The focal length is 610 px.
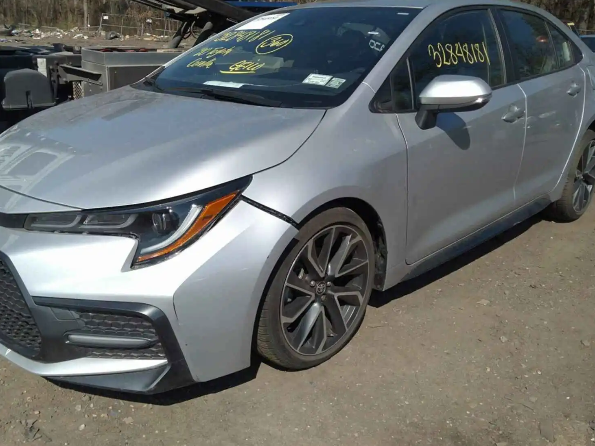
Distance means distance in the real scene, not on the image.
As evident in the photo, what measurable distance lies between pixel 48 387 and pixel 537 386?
7.48 ft

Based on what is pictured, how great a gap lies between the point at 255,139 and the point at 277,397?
1163 mm

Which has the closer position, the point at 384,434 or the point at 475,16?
the point at 384,434

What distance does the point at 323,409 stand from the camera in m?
2.71

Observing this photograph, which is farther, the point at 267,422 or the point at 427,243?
the point at 427,243

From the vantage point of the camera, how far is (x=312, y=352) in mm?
2885

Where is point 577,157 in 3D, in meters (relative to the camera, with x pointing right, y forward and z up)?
(2.10, 4.66, 0.50)

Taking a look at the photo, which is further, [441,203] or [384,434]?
[441,203]

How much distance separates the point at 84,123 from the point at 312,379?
165 centimetres

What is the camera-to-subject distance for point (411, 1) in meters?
3.65

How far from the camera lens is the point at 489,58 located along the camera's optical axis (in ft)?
12.3

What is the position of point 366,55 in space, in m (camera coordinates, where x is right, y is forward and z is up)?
(0.35, 3.15, 0.87)

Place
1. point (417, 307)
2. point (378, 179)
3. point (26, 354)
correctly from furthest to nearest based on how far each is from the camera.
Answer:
point (417, 307) > point (378, 179) > point (26, 354)

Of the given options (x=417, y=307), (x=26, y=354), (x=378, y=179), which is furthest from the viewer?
(x=417, y=307)

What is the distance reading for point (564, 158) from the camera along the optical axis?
4.52 meters

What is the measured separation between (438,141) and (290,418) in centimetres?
157

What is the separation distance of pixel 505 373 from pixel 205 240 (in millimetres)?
1685

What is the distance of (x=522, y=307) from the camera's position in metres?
3.72

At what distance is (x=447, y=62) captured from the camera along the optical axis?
11.3ft

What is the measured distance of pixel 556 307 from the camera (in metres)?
3.72

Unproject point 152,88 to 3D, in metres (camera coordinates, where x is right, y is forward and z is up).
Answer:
(-0.85, 3.53, 0.78)

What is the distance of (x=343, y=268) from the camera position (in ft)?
9.62

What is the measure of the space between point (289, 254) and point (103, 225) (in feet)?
2.48
